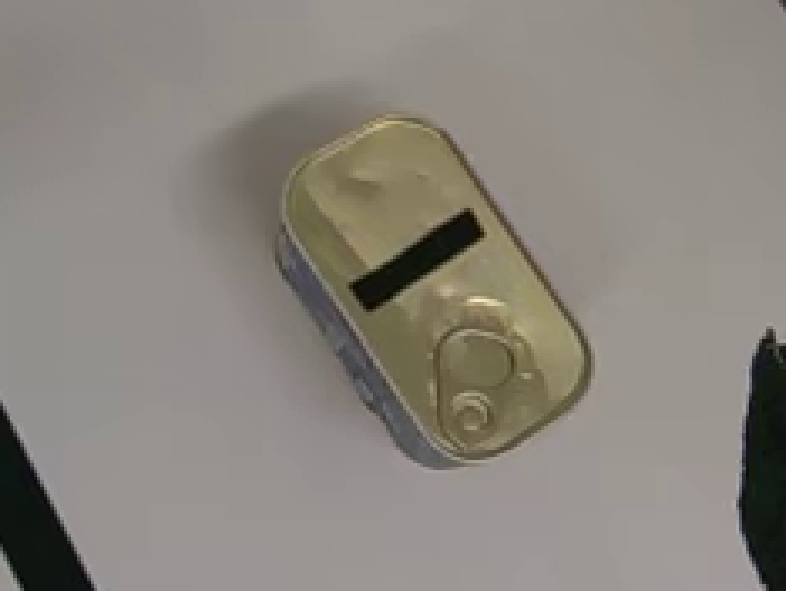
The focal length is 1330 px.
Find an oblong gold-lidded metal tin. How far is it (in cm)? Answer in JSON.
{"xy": [434, 297], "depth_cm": 37.5}
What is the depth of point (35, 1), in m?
0.422
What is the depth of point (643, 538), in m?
0.416
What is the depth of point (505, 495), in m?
0.411
